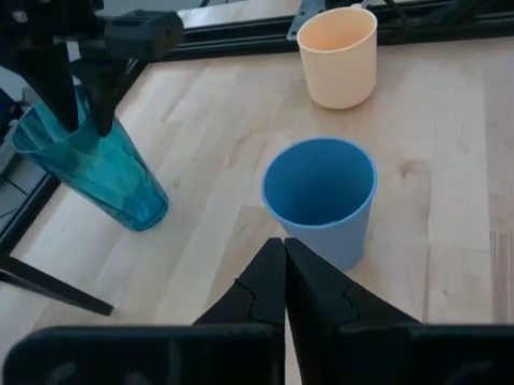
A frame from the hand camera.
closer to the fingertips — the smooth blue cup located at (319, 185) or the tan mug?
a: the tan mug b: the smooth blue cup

b

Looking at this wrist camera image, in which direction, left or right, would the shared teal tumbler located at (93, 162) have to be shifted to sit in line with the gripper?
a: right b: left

a

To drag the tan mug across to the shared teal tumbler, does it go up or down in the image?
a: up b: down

b

